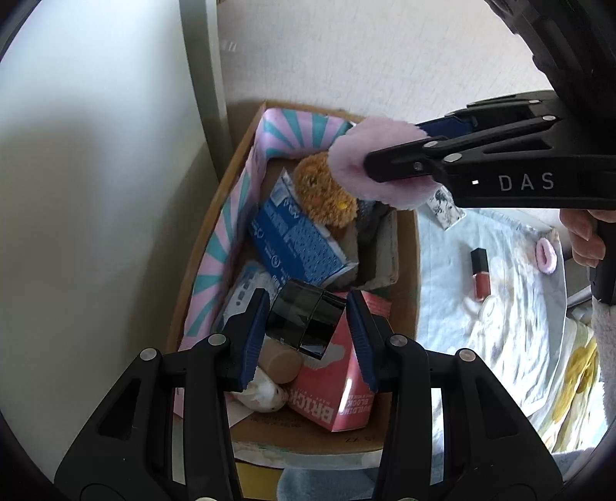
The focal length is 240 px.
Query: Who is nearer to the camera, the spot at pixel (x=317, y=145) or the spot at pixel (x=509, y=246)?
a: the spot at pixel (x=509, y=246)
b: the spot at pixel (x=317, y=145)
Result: b
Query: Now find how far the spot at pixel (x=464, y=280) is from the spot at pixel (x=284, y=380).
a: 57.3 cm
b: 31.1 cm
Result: b
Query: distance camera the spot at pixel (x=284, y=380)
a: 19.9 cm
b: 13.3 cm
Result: a
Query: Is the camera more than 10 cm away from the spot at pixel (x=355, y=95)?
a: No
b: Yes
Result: b
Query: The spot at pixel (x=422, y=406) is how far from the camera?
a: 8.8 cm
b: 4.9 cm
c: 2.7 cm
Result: b
